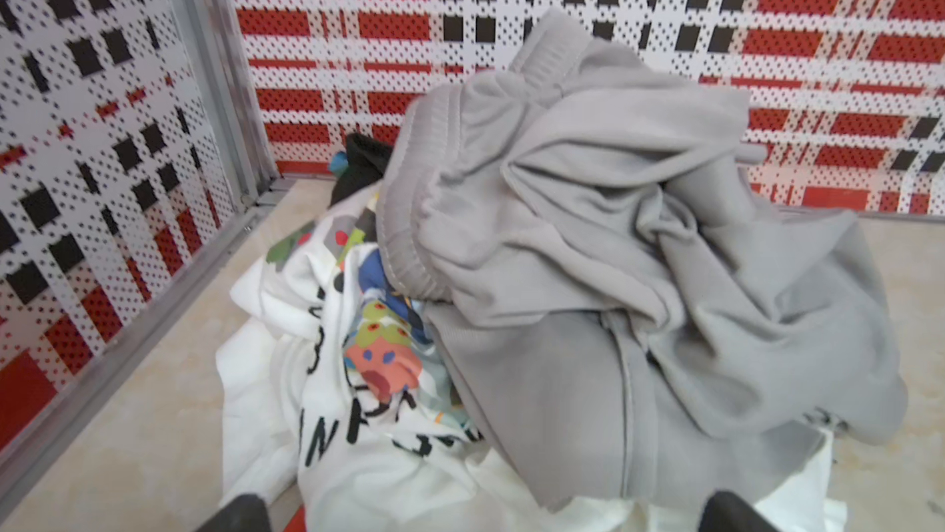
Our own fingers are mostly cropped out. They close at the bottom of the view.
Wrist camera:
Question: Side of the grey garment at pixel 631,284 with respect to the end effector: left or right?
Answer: Right.

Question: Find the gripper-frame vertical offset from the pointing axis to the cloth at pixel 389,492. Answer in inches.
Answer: 3 inches down.

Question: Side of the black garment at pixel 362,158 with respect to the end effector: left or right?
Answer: Left.

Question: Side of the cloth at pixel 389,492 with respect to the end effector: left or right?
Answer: Left.

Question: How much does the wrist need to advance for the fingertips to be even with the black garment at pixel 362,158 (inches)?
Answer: 11 inches.

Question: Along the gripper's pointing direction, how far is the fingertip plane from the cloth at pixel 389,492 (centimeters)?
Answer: 6 centimeters.

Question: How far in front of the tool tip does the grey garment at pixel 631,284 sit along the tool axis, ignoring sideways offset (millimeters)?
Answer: 70 millimeters.

